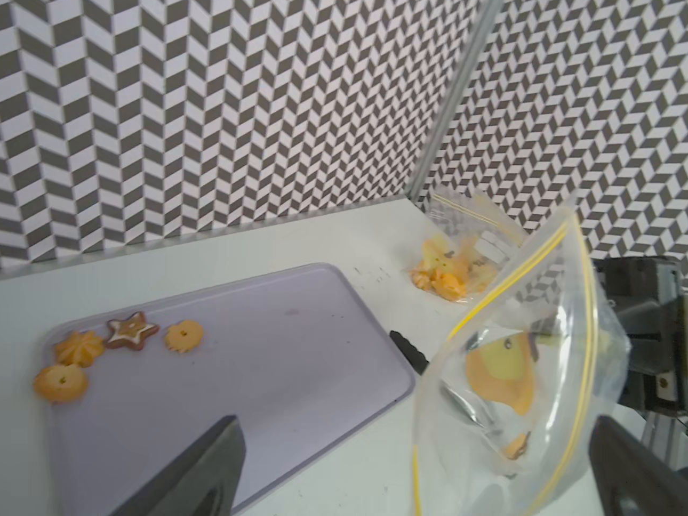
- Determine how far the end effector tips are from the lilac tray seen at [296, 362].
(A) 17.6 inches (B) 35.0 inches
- A
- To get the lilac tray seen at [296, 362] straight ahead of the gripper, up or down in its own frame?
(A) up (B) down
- B
